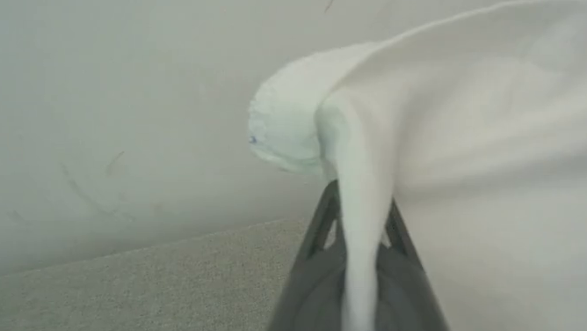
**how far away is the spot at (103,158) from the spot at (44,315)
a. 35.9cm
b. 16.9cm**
b

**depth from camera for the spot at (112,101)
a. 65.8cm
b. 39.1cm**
b

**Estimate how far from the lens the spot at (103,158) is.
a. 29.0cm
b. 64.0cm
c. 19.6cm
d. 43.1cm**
d

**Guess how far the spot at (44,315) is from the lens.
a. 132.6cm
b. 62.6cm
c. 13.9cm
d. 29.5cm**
d

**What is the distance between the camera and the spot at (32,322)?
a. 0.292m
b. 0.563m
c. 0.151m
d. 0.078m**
a

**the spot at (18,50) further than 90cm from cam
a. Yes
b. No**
b

